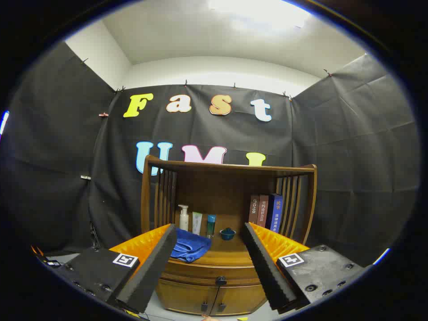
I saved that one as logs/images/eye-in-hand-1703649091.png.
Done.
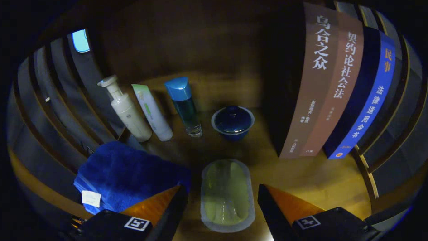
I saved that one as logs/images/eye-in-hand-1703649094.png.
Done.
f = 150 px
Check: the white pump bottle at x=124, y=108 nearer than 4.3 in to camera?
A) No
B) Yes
A)
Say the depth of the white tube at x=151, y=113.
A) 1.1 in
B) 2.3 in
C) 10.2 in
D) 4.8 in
C)
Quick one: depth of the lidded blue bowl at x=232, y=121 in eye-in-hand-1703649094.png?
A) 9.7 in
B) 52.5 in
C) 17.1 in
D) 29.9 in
A)
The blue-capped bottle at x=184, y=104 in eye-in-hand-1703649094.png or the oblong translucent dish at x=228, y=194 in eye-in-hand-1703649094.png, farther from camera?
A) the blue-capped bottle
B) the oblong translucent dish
A)
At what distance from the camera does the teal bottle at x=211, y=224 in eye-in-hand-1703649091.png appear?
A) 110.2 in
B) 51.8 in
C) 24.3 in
C)
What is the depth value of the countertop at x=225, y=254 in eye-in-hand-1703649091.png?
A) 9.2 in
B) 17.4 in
B)
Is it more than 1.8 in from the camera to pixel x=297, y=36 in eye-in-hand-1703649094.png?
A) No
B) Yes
B)
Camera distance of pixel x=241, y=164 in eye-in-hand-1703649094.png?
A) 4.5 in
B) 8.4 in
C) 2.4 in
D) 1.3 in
B)
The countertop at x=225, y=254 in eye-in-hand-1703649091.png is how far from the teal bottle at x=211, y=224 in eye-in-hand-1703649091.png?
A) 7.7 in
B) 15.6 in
A)
